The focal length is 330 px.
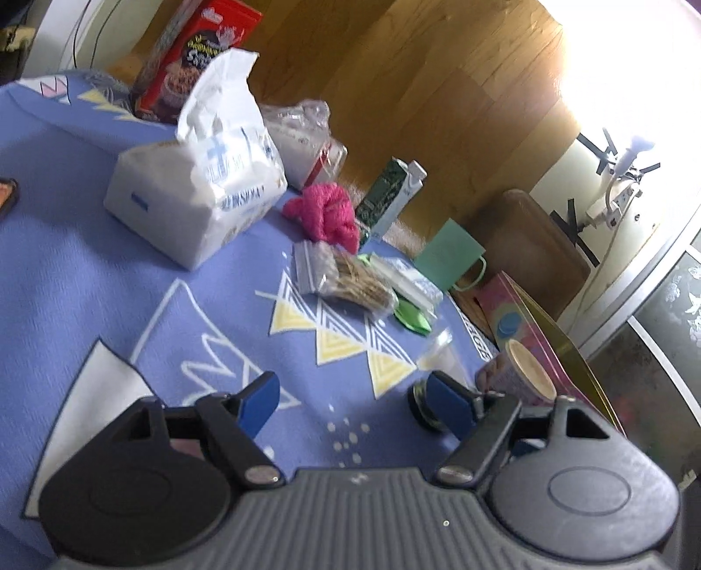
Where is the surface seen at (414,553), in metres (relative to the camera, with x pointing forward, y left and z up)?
(0.039, -0.009, -0.039)

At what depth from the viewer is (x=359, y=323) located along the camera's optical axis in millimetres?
271

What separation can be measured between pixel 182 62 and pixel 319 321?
346mm

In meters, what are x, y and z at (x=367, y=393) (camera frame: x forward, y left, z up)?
(0.212, -0.006, -0.061)

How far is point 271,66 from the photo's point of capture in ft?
1.297

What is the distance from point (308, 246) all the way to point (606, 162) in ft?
2.131

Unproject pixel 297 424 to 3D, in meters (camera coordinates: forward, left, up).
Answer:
(0.159, 0.031, -0.063)

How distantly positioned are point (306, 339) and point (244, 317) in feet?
0.144

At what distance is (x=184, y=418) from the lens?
8.2 cm

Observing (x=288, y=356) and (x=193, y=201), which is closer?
(x=193, y=201)

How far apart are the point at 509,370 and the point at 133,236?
1.118ft

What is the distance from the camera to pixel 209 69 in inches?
5.24

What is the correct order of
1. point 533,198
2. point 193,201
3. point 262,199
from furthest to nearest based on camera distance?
point 533,198 > point 262,199 > point 193,201

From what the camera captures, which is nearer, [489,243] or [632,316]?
[489,243]

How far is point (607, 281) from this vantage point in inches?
26.88

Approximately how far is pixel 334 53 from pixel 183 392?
497mm

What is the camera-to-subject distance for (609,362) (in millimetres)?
655

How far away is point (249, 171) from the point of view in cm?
20.4

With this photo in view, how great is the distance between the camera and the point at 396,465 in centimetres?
17.7

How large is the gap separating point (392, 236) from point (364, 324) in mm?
306

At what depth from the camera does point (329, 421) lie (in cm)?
17.5

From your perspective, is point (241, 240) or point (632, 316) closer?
point (241, 240)

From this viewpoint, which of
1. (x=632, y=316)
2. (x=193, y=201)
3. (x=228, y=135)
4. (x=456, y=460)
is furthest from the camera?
(x=632, y=316)
